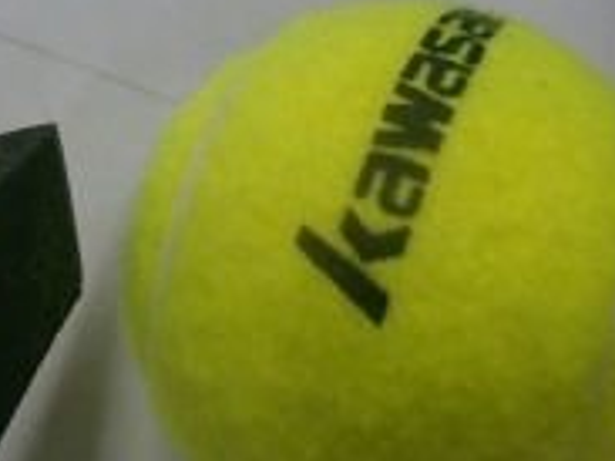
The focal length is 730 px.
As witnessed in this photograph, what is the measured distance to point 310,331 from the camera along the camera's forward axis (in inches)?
2.44

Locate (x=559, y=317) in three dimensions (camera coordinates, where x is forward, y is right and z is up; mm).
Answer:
(63, 22, -8)

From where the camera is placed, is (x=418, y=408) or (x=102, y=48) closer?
(x=418, y=408)

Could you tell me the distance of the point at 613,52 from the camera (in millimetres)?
163

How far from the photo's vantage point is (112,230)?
123mm

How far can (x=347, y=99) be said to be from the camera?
0.068 meters

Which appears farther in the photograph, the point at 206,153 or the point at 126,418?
the point at 126,418

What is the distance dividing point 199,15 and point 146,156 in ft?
0.111

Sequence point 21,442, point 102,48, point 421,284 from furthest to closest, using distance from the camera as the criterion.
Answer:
point 102,48, point 21,442, point 421,284

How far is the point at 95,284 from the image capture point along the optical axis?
0.390 feet

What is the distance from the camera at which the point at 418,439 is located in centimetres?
6.2

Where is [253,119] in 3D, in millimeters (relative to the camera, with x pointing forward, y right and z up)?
(70, -5, 11)

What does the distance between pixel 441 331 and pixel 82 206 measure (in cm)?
8.1

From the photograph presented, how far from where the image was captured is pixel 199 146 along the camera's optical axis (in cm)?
7.3

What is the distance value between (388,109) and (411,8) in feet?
0.058

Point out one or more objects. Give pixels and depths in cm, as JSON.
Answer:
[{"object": "ball", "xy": [401, 280], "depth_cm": 6.1}]

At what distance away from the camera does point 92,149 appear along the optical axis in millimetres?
128

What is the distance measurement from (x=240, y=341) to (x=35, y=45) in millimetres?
93
